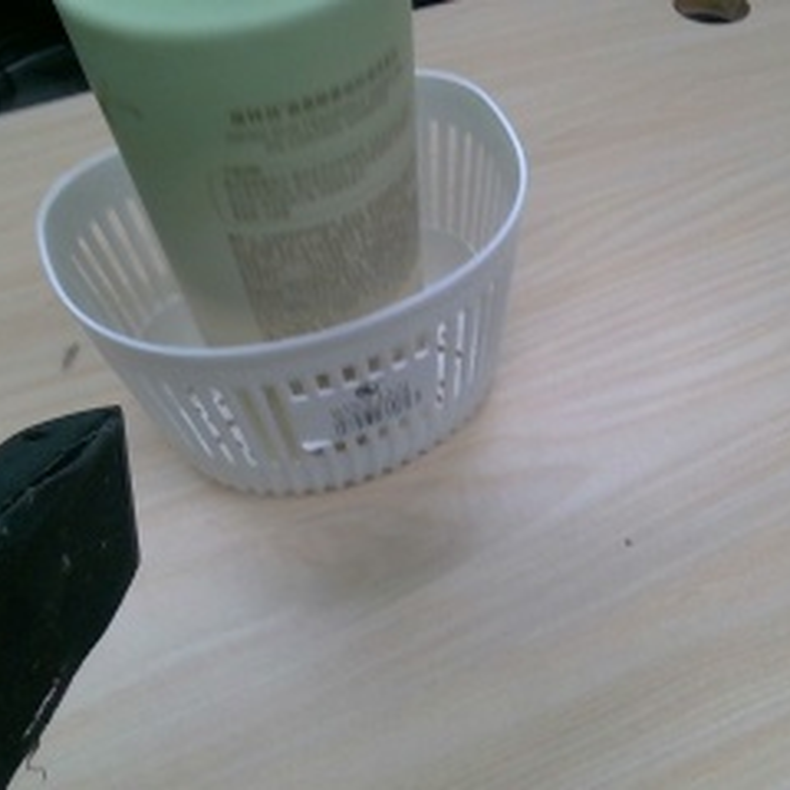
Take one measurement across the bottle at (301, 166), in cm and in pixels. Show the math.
Real size ~ 6.9 cm
Endpoints: (130, 173), (412, 162)
Size in pixels = sqrt((412 - 130)**2 + (173 - 162)**2) = 282 px
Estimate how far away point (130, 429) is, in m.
0.305
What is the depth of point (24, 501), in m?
0.069
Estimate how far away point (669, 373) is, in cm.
30.7
